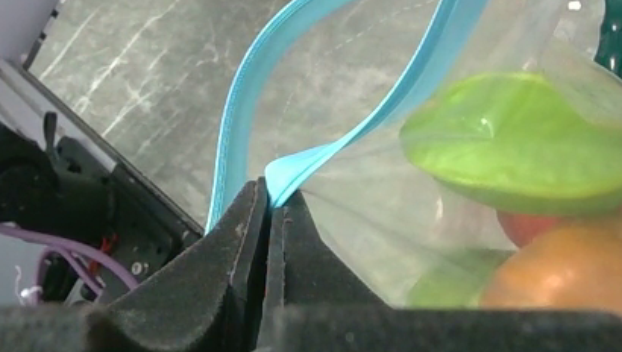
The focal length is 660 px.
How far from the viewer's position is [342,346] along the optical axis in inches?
1.29

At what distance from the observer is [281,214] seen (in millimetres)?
121

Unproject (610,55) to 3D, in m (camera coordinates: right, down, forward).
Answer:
(0.160, -0.065, 0.349)

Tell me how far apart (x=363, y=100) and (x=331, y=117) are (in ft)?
0.088

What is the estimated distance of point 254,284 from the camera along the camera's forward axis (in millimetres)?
94

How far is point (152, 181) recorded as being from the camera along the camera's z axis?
560 mm

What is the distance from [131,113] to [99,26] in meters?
0.122

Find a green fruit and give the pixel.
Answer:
[531, 140]

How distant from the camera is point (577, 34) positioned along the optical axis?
380 mm

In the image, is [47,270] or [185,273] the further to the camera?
[47,270]

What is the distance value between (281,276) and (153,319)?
0.88 inches

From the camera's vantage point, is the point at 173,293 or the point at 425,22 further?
the point at 425,22

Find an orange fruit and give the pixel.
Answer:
(604, 276)

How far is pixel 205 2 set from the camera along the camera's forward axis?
570 mm

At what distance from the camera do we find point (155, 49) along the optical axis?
0.595 meters

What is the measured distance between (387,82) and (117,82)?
0.290 m

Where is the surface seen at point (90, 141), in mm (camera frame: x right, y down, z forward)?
(-207, -33, 612)

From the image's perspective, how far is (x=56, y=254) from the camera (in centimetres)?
59.6
